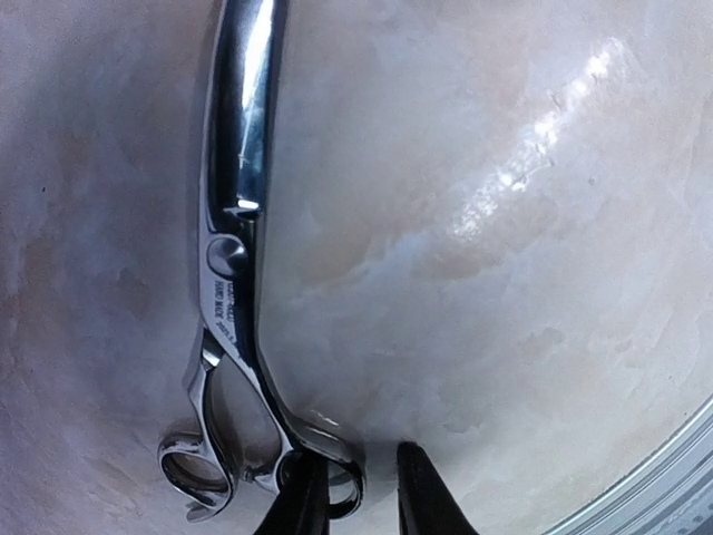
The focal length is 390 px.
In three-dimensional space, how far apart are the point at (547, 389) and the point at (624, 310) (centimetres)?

About 2.7 cm.

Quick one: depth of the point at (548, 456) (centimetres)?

About 9.6 cm.

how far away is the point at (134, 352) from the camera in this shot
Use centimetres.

About 8.2 cm.

